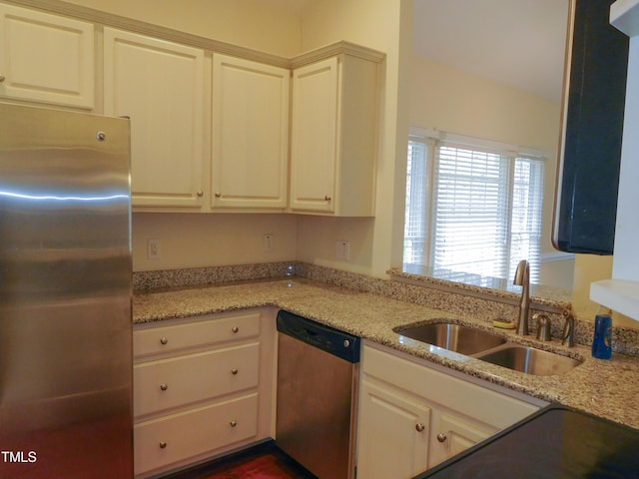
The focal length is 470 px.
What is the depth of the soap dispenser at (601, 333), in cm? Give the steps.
Opposite edges: (602, 307), (601, 359)
Real span ≈ 18.3 cm
Span in the image = sqrt((602 - 601)^2 + (359 - 307)^2) = 52 px
Distance from the camera = focal length * real span / span in the image = 470 * 18.3 / 52 = 165.4 cm
